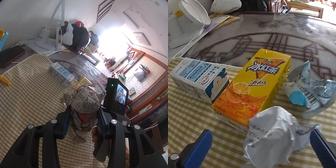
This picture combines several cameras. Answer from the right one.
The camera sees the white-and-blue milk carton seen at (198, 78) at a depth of 6.8in.
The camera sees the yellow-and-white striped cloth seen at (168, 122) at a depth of 6.7in.
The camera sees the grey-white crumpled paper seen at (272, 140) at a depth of 3.4in.
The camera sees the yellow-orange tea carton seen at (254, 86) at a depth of 6.0in.
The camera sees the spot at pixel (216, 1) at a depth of 18.2in.
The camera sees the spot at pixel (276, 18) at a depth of 16.7in.
